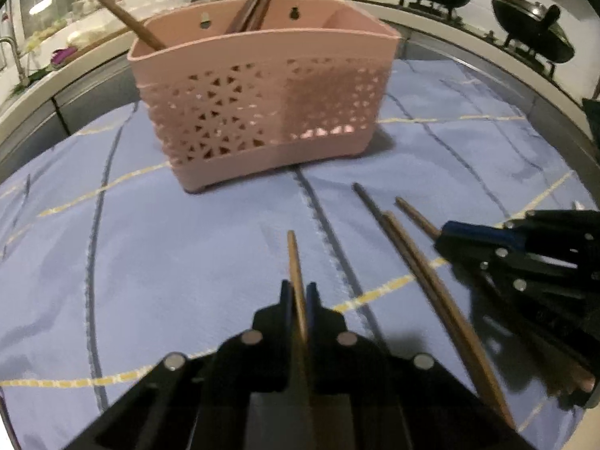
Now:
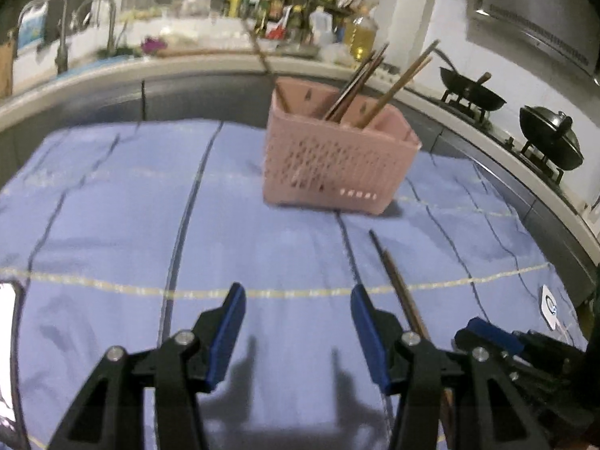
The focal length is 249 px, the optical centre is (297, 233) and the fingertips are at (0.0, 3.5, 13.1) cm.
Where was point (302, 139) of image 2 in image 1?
[193, 77]
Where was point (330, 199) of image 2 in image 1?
[278, 154]
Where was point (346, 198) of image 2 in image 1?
[302, 144]
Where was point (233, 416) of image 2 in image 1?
out of view
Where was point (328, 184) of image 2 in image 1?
[268, 133]
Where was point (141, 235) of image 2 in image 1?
[58, 301]
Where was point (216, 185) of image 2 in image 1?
[125, 190]
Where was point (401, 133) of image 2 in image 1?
[367, 26]
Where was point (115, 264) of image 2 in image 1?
[47, 351]
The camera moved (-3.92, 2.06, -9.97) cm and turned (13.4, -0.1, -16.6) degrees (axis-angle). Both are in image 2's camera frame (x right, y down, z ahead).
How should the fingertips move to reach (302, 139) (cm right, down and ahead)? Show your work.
Same point in image 1: (193, 77)
Lens distortion: too large to triangulate
Depth by eye ≈ 21.6 cm
Right of the camera ≈ 0.4 cm
Down from the camera ≈ -8.6 cm
Offset = (right, down, depth) − fingertips = (0.4, -8.6, 21.6) − (0.0, 3.5, 13.1) = (0.4, -12.1, 8.5) cm
Between the fingers? no
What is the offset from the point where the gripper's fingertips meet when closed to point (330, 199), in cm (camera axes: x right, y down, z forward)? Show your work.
Same point in image 1: (278, 154)
Lens distortion: small
With the camera's turn undone = (278, 154) rotated by (-13.4, 0.1, 16.6) degrees = (293, 212)
Parallax in x = 293 − 330 = -37 px
Pixels from centre = 293 − 297 = -4 px
Depth = (focal length × move right − pixels from centre × move ahead) / parallax = (249 × (-3.92) − (-4) × (-9.97)) / (-37) = (-976.08 − 39.88) / (-37) = -1015.96 / (-37) = 27.5 cm
Right of the camera = (x − centre x) × depth / focal length = (330 − 297) × 27.5 / 249 = 3.6 cm
Down from the camera = (y − centre y) × depth / focal length = (199 − 233) × 27.5 / 249 = -3.8 cm
Offset = (right, down, depth) − fingertips = (3.6, -3.8, 27.5) − (0.0, 3.5, 13.1) = (3.6, -7.3, 14.4) cm
Between the fingers? no
